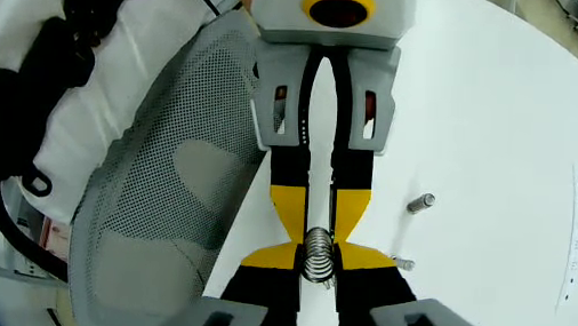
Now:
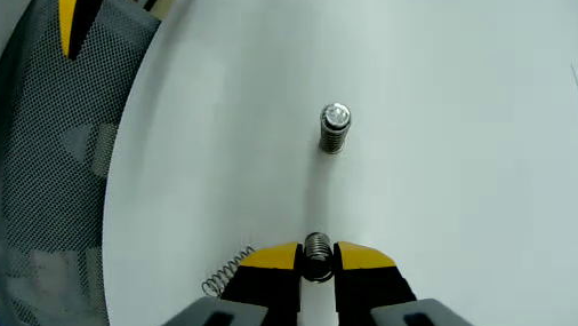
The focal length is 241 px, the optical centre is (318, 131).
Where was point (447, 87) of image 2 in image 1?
[478, 184]
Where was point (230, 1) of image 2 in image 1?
hidden
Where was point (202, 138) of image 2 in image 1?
hidden
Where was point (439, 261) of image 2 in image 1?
[455, 282]
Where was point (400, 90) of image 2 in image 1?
[453, 183]
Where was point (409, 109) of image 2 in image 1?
[455, 194]
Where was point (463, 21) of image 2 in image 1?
[499, 137]
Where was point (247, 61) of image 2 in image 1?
hidden
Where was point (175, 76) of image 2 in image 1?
[317, 143]
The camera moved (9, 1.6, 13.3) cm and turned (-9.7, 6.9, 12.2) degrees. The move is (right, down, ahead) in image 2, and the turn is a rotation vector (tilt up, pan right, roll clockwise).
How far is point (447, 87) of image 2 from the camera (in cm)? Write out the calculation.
Same point in image 1: (478, 184)
Lens distortion: too large to triangulate
Depth by eye ≈ 18.6 cm
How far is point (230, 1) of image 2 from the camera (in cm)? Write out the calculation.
Same point in image 1: hidden, so can't triangulate
Depth by eye ≈ 21.6 cm
